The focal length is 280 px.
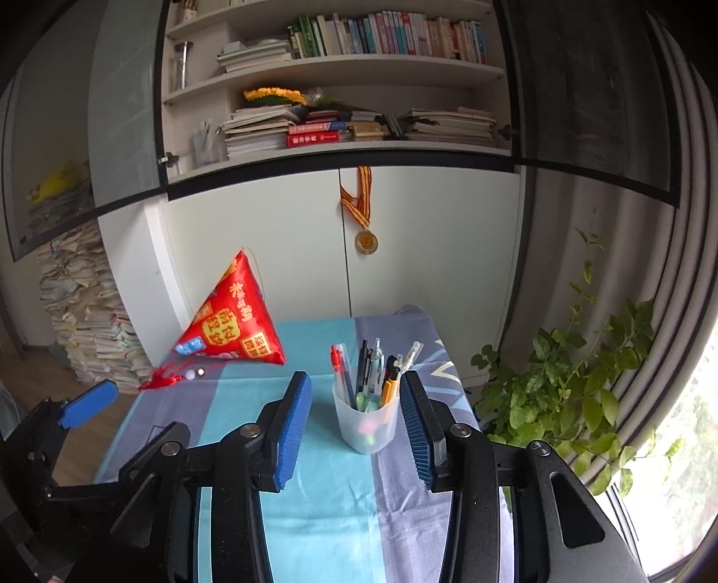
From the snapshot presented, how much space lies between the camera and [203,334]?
1.387 feet

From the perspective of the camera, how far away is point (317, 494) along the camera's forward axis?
271mm

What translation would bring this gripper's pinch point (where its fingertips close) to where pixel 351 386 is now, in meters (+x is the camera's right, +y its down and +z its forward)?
(-0.007, 0.059, 0.193)

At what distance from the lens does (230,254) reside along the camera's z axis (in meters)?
0.720

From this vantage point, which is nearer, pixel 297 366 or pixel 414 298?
pixel 297 366

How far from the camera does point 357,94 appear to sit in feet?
2.527

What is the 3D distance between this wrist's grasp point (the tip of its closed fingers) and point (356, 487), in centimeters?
23.2

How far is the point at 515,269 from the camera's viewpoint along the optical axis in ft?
2.591

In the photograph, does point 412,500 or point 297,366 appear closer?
point 412,500

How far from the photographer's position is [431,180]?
65.3 centimetres

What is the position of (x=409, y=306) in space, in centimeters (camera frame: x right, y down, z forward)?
(13.4, -0.2, 68.2)

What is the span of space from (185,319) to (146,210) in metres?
0.376

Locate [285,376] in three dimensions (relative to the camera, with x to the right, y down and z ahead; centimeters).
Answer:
(-12.2, 11.9, 45.4)

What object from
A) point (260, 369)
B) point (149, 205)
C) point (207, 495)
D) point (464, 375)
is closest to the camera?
point (207, 495)

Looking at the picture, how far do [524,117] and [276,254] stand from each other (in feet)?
2.722

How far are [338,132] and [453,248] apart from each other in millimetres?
449

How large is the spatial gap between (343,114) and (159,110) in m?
0.573

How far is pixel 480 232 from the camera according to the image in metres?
0.726

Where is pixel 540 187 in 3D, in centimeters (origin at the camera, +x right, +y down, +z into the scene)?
(56.7, -36.6, 65.5)

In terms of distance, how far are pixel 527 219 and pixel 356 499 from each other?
862 millimetres

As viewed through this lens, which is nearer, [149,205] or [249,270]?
[249,270]

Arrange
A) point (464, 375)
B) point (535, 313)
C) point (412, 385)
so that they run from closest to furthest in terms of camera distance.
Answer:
1. point (412, 385)
2. point (535, 313)
3. point (464, 375)

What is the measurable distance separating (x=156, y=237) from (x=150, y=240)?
0.082 ft

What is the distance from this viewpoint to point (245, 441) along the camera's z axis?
2.77 inches

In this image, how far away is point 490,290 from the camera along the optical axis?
0.824 meters

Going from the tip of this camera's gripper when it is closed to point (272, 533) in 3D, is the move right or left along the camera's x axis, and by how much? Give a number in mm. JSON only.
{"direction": "left", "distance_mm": 95}

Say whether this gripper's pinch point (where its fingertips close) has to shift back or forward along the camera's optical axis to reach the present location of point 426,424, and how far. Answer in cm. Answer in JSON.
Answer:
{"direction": "back", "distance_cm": 4.8}
